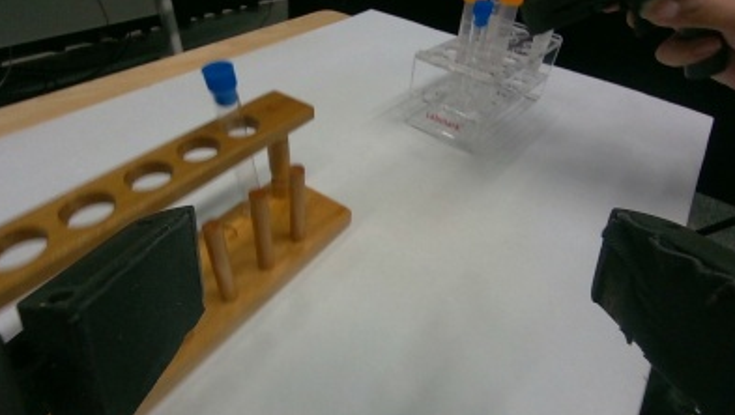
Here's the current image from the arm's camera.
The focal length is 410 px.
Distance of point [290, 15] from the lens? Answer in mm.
Looks like 1541 millimeters.

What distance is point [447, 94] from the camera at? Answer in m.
Point [447, 94] sits about 0.399 meters away.

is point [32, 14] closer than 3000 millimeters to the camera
yes

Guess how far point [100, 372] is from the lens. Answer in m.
That's 0.058 meters.

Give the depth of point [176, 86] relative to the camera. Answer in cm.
Close to 43.5 centimeters.

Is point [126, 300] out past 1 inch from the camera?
yes

